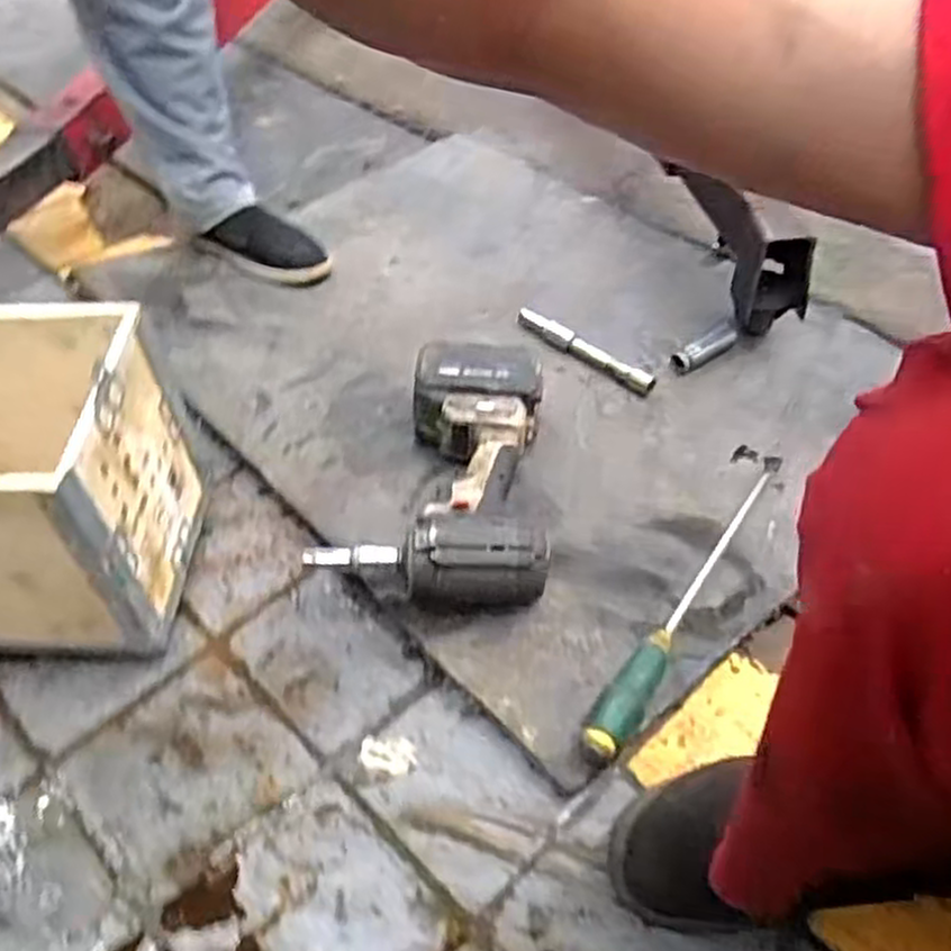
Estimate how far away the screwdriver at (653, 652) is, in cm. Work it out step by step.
Edge pixels: (766, 468), (589, 761)
Real size across the line of sight ≈ 28.9 cm
Size in pixels = √((766 - 589)² + (761 - 468)²) = 342 px
Focal length ≈ 870 px
Distance = focal length · real size / size in pixels = 870 · 28.9 / 342 = 73.5 cm
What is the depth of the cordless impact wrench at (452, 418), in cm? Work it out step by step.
Edge pixels: (437, 341), (437, 607)
Real size across the line of sight ≈ 24.2 cm
Size in pixels = 607 - 341 = 266 px
Distance = focal length · real size / size in pixels = 870 · 24.2 / 266 = 79.2 cm
